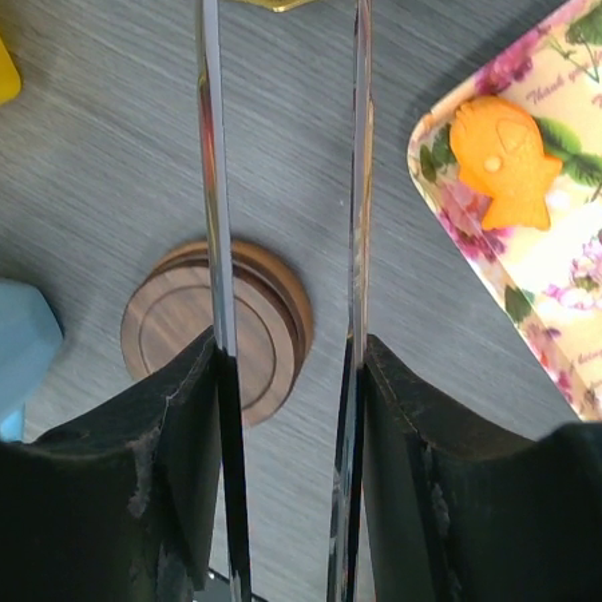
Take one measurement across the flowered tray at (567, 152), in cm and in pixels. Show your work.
True span ≈ 16.9 cm
Edge pixels: (567, 3), (567, 399)
Apparent span = 399 − 3 = 396 px
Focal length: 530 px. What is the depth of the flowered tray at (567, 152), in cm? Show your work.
Depth = focal length × true span ÷ apparent span = 530 × 16.9 ÷ 396 = 22.6 cm
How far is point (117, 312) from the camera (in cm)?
29.0
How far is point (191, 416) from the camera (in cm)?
8.5
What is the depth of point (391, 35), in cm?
22.3
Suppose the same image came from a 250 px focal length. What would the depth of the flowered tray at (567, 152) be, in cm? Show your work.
Depth = focal length × true span ÷ apparent span = 250 × 16.9 ÷ 396 = 10.7 cm
